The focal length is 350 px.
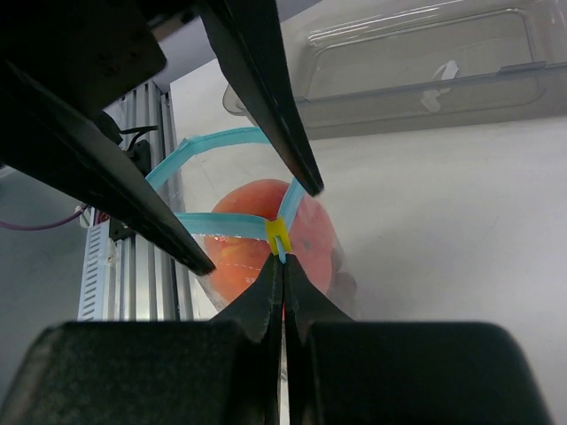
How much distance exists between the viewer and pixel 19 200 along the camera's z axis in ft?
2.212

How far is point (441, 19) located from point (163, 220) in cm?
55.6

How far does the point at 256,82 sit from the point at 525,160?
1.130ft

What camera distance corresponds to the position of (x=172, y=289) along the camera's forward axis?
42.3 cm

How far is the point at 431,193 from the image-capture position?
1.188 ft

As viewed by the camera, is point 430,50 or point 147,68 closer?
point 147,68

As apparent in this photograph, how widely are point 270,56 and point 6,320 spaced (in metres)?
0.591

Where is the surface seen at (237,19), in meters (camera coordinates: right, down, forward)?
(-0.013, -0.053, 0.093)

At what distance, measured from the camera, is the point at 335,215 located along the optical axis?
0.390 m

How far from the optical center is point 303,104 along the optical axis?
1.231ft

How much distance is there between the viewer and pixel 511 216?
32.0cm

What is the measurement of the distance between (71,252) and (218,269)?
458 millimetres

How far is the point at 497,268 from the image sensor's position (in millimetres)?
300

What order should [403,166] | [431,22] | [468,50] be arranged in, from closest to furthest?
[403,166] < [468,50] < [431,22]

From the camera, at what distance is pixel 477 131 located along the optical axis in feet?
1.254

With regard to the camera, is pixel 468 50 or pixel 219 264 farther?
pixel 468 50

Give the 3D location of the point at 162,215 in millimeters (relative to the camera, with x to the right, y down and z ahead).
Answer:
(-42, 0, 118)

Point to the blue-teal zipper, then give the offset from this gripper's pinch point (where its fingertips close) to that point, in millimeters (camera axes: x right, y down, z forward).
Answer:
[221, 225], offset (-29, -15, 12)
